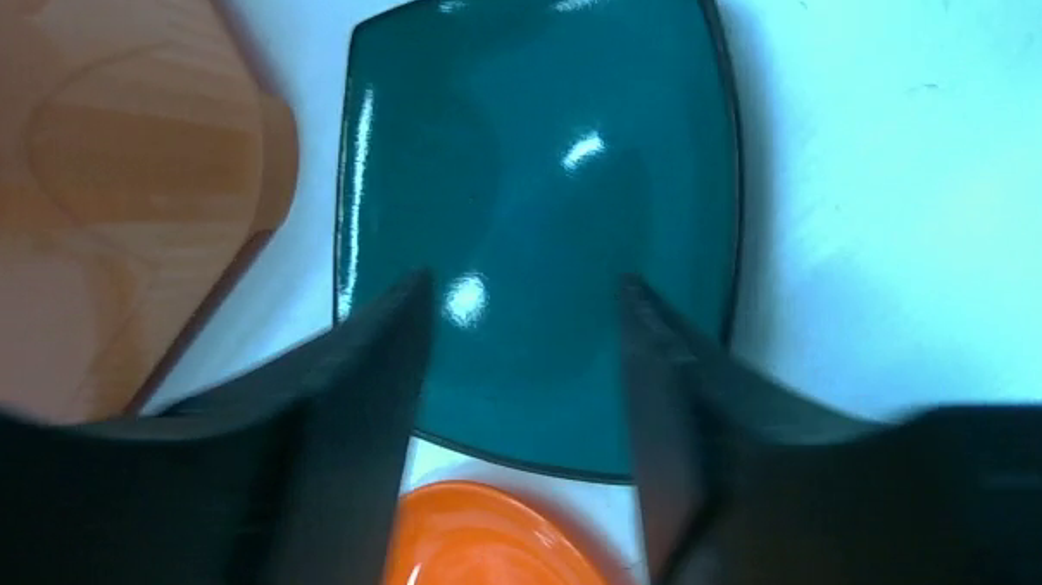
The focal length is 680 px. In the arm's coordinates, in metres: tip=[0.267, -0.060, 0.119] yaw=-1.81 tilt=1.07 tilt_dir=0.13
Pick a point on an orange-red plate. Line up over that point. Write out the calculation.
Orange-red plate: pixel (473, 553)
Spot straight below the gripper: (675, 282)
Offset right in the picture: about -0.096 m
Offset up in the picture: about -0.115 m
Picture right, in the arm's axes = (cos(yaw), sin(yaw)) = (cos(-1.81), sin(-1.81)) = (-0.237, -0.972)
Picture up, in the arm's axes = (-sin(yaw), cos(yaw)) = (0.972, -0.237)
Move = offset right * picture right + offset up * picture up = -0.096 * (-0.237, -0.972) + (-0.115) * (0.972, -0.237) = (-0.089, 0.121) m
New position = tip + move = (0.267, -0.060) + (-0.089, 0.121) = (0.178, 0.061) m
Length of the move = sqrt((-0.089)^2 + 0.121^2) = 0.150 m
Lined up before moving (within 0.02 m)? 0.150 >= 0.02, so no
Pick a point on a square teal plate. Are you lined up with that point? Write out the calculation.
Square teal plate: pixel (542, 144)
Spot straight below the gripper: (675, 282)
Offset right in the picture: about -0.052 m
Offset up in the picture: about 0.050 m
Picture right, in the arm's axes = (cos(yaw), sin(yaw)) = (cos(-1.81), sin(-1.81)) = (-0.237, -0.972)
Picture up, in the arm's axes = (-sin(yaw), cos(yaw)) = (0.972, -0.237)
Move = offset right * picture right + offset up * picture up = -0.052 * (-0.237, -0.972) + 0.050 * (0.972, -0.237) = (0.061, 0.039) m
New position = tip + move = (0.267, -0.060) + (0.061, 0.039) = (0.328, -0.021) m
Length of the move = sqrt(0.061^2 + 0.039^2) = 0.072 m
Lined up (within 0.02 m)? 0.072 >= 0.02, so no
